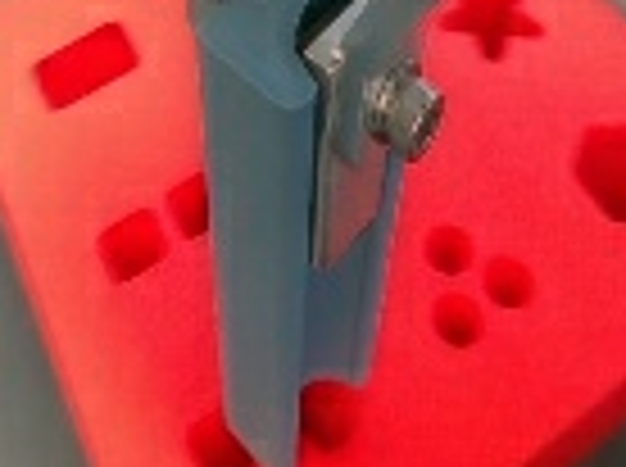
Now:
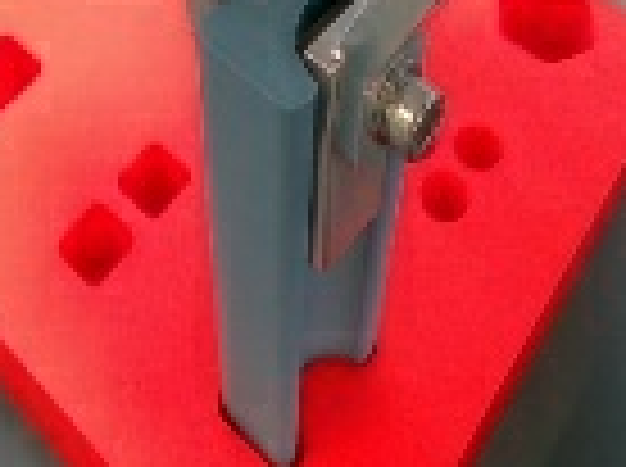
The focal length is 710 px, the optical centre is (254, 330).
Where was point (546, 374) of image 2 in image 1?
out of view
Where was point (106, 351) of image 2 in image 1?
[122, 344]
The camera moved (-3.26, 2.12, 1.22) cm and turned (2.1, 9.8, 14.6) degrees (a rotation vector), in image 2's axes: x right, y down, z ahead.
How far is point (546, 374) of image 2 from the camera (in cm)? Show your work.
Same point in image 1: out of view, so can't triangulate
Estimated depth ~ 24.4 cm
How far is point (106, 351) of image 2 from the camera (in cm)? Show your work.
Same point in image 1: (122, 344)
Lens distortion: small
Without the rotation = (122, 344) rotated by (-2.1, -9.8, -14.6) degrees = (4, 422)
Disparity in x = 4 - 106 = -102 px
Pixels from centre = 4 - 254 = -250 px
Depth = (focal length * move right - pixels from centre * move ahead) / disparity = (710 * (-3.26) - (-250) * 1.22) / (-102) = (-2314.6 - (-305)) / (-102) = -2009.6 / (-102) = 19.7 cm
